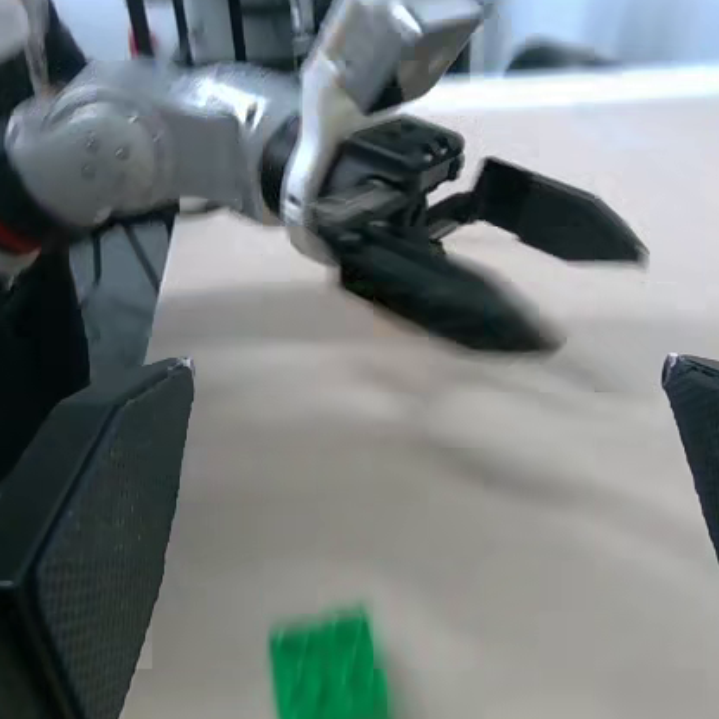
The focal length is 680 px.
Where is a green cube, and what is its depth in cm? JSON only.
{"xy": [329, 673], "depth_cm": 17.4}
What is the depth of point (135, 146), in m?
0.282
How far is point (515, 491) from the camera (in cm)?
26.5
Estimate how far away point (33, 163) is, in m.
0.286
